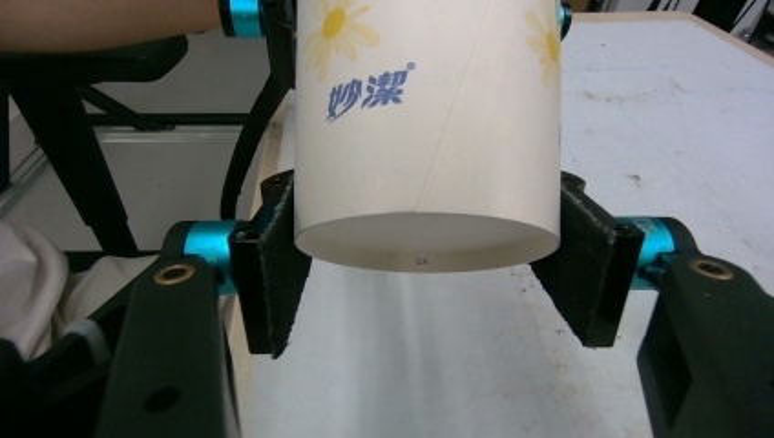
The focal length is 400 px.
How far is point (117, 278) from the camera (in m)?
0.380
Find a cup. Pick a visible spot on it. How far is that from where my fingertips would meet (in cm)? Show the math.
Where the fingertips would meet: at (417, 241), depth ≈ 11.2 cm
Cup: at (429, 117), depth ≈ 6.9 cm
Ahead = object depth − fingertip depth = 6.9 − 11.2 = -4.3 cm
Right of the fingertips ≈ -0.1 cm
Down from the fingertips ≈ -2.4 cm
Distance = √(ahead² + right² + down²) = √((-4.3)² + (-0.1)² + (-2.4)²) = 4.9 cm
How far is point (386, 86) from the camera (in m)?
0.071
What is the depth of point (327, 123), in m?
0.077
